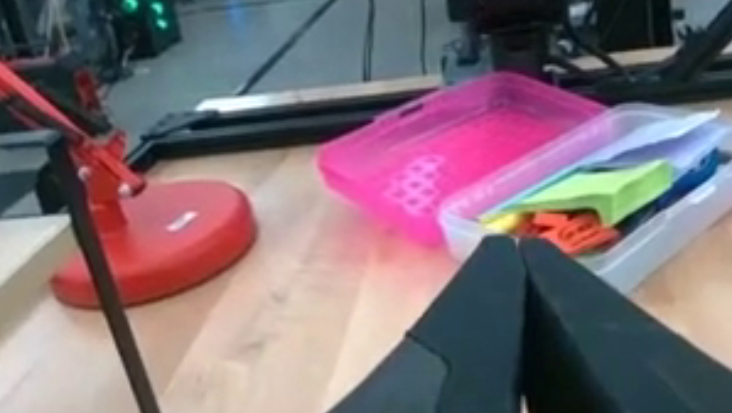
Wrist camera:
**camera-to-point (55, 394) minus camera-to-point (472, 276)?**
Point (55, 394) sits 15.0 inches further back.

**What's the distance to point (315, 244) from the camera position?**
22.7 inches.

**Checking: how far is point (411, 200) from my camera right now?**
About 22.9 inches from the camera.

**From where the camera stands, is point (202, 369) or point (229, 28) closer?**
Point (202, 369) is in front.

